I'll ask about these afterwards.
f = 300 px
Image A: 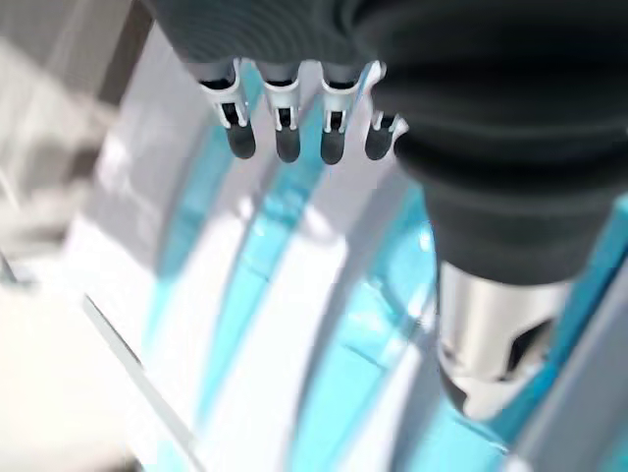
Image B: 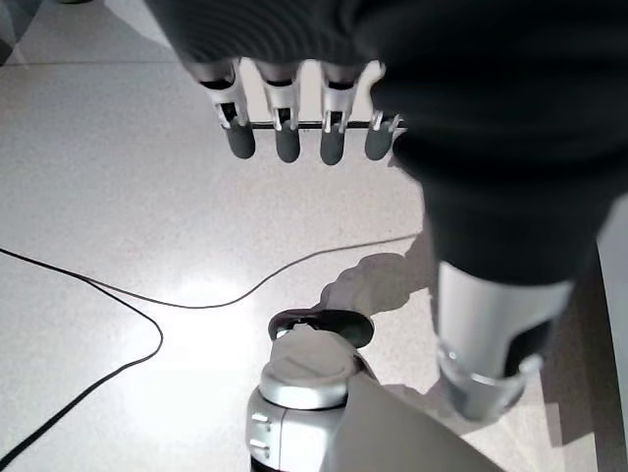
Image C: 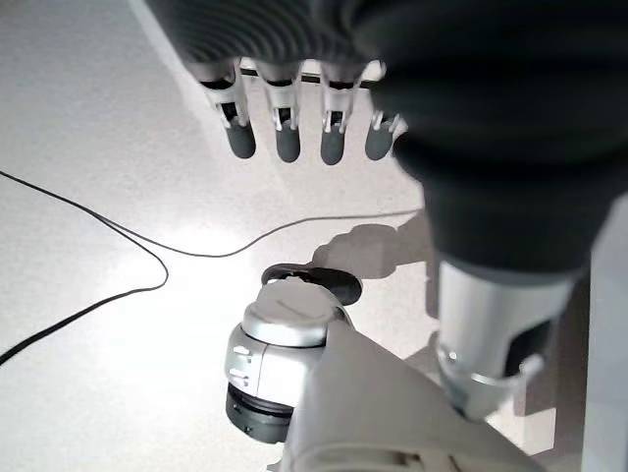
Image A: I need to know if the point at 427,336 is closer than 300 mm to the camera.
yep
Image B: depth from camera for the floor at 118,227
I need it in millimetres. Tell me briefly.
The depth of the floor at 118,227 is 571 mm.
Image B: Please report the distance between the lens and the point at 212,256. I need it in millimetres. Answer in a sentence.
The distance from the camera to the point at 212,256 comes out to 563 mm.
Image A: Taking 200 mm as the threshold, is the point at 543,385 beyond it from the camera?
nope
